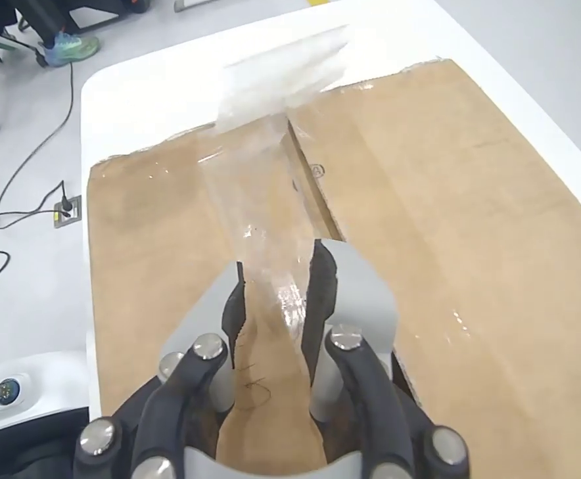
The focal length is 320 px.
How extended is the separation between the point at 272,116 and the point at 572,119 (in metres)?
1.541

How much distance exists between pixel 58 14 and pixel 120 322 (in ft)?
6.371

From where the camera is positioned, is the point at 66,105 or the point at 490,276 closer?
the point at 490,276

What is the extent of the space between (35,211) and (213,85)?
1.101 m

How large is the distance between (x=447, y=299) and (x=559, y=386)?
5.3 centimetres

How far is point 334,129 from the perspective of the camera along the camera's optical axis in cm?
18.1

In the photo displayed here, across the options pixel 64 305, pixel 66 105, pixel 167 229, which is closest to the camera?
pixel 167 229

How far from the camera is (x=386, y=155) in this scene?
16.9 cm

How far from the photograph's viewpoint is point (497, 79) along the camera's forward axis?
440mm

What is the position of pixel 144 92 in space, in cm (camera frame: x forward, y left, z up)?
(47.8, 22.2, 21.8)

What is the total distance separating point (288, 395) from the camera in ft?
0.402

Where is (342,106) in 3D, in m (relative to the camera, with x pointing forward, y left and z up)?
(0.189, -0.028, 0.075)

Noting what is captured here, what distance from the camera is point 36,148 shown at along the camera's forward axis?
130.4 centimetres

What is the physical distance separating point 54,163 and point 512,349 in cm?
159.0

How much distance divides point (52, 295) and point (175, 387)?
3.937ft

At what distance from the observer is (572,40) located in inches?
56.53

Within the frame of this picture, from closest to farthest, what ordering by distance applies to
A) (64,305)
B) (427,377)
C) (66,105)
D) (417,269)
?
1. (427,377)
2. (417,269)
3. (64,305)
4. (66,105)

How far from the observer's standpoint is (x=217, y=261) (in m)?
0.154

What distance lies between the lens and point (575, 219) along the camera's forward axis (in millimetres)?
147

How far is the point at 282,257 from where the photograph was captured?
0.152 metres

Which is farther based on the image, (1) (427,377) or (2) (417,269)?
(2) (417,269)

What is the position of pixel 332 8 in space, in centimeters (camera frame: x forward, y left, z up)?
(54.8, -6.7, 38.3)

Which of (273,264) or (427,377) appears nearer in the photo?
(427,377)
